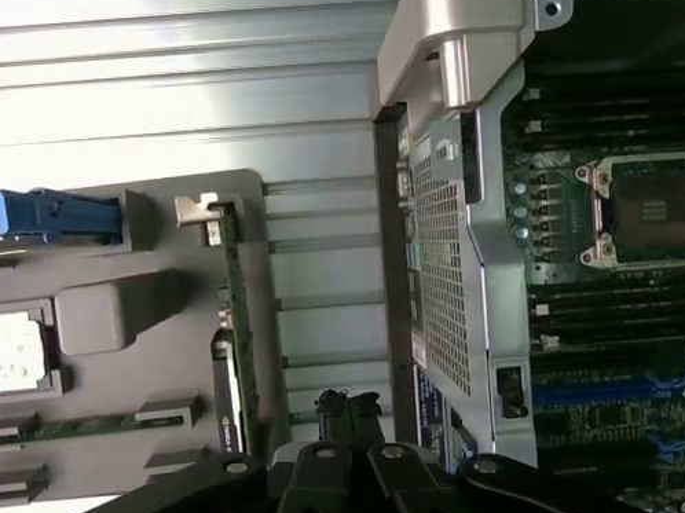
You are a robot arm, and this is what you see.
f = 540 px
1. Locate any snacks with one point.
not in this picture
2. Depth of the surface at [391, 230] from the viewer? Roughly is fine.
14 inches
